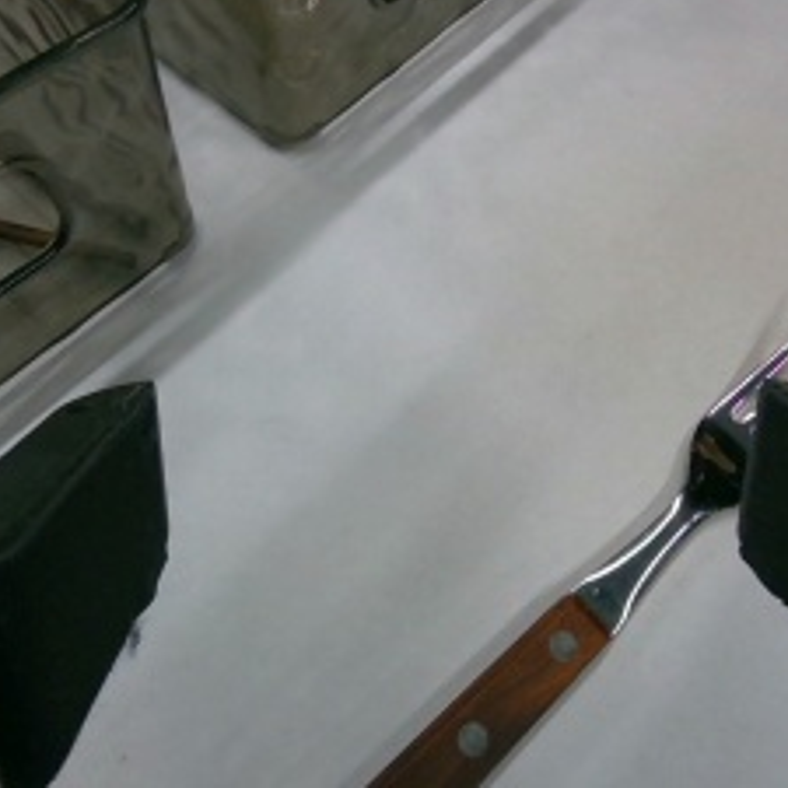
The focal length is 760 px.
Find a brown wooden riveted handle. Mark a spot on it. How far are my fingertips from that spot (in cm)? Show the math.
Where the fingertips would meet: pixel (459, 419), depth ≈ 11.4 cm
Brown wooden riveted handle: pixel (464, 744), depth ≈ 15.3 cm
Ahead = object depth - fingertip depth = 15.3 - 11.4 = 3.9 cm
Right of the fingertips ≈ 0.4 cm
Down from the fingertips ≈ 6.9 cm
Straight-line distance = √(ahead² + right² + down²) = √(3.9² + 0.4² + 6.9²) = 7.9 cm
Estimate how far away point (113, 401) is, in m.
0.087
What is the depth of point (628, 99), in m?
0.242
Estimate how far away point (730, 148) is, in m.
0.236
